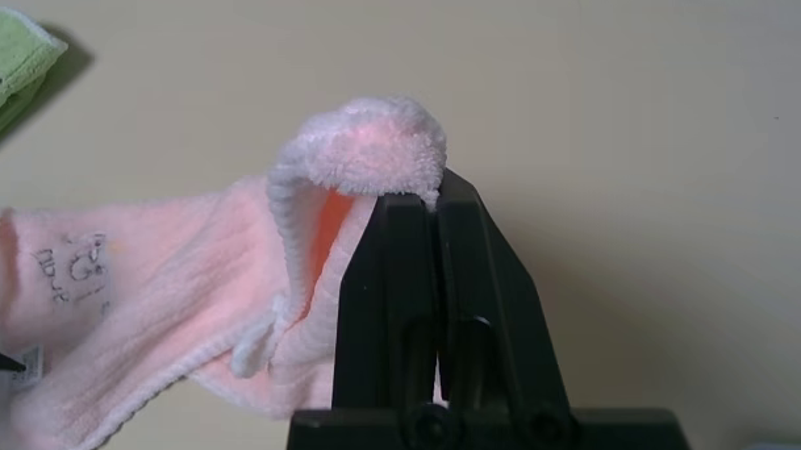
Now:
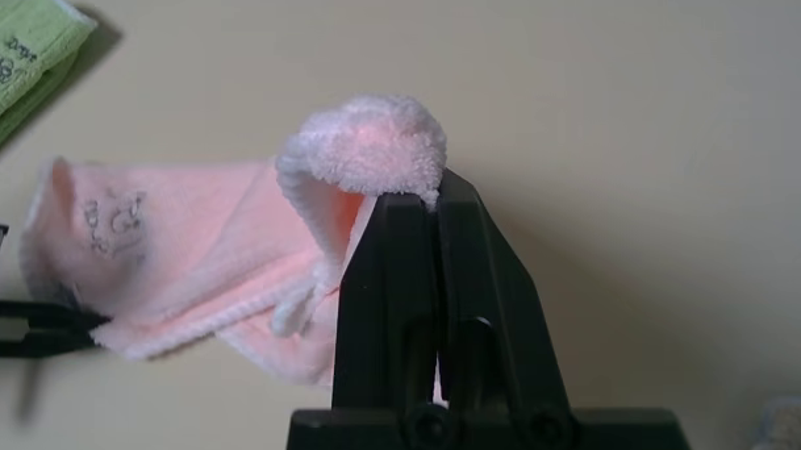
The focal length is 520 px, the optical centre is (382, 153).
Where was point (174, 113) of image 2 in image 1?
[147, 142]
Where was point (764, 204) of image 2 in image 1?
[739, 243]
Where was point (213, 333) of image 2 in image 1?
[185, 376]
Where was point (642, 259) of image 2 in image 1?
[622, 298]
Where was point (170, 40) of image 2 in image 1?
[144, 64]
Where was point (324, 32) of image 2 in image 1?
[304, 61]
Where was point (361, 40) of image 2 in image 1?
[341, 70]
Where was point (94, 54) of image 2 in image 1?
[63, 77]
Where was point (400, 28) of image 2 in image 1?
[381, 59]
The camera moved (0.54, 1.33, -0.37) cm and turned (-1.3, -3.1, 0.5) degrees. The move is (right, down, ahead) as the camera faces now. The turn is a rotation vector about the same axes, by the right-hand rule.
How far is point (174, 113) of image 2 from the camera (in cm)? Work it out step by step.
In image 1: (147, 142)
Lens distortion: small
With the camera's turn undone = (147, 142) rotated by (1.3, 3.1, -0.5) degrees = (180, 132)
Disparity in y = 132 − 113 = 19 px
Pixels from centre = 132 − 153 = -21 px
Depth = (focal length × move down − pixels from centre × move ahead) / disparity = (520 × 1.33 − (-21) × (-0.37)) / 19 = (691.6 − 7.77) / 19 = 683.83 / 19 = 36.0 cm
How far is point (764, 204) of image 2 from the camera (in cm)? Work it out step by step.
In image 1: (739, 243)
Lens distortion: small
With the camera's turn undone = (739, 243) rotated by (1.3, 3.1, -0.5) degrees = (781, 231)
Disparity in y = 231 − 204 = 27 px
Pixels from centre = 231 − 153 = 78 px
Depth = (focal length × move down − pixels from centre × move ahead) / disparity = (520 × 1.33 − 78 × (-0.37)) / 27 = (691.6 − (-28.86)) / 27 = 720.46 / 27 = 26.7 cm
